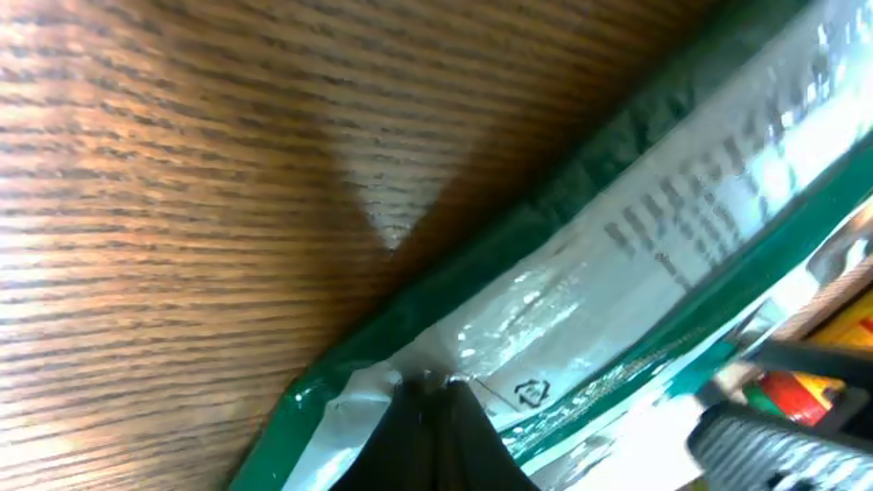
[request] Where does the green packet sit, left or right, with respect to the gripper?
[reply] right
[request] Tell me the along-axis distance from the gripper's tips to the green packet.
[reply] 0.9 cm
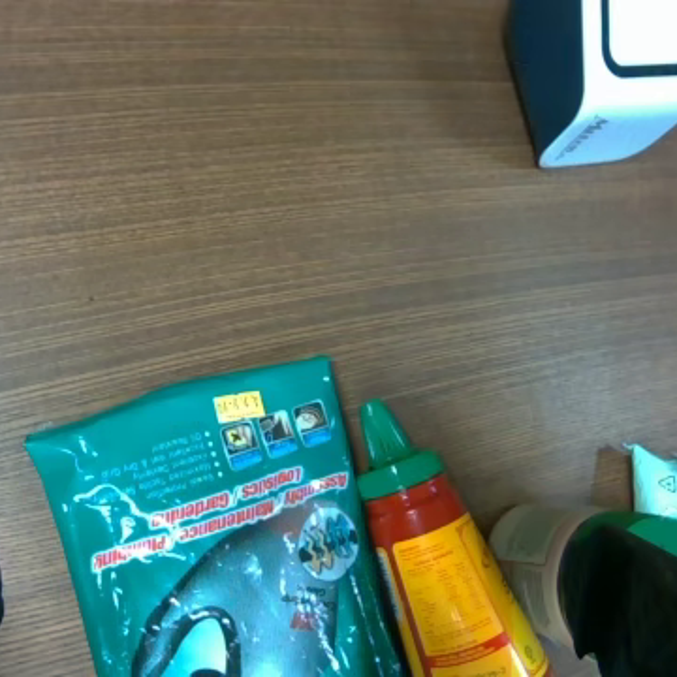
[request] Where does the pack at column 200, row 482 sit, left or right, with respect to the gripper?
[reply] left
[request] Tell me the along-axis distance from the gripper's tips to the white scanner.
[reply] 28.0 cm
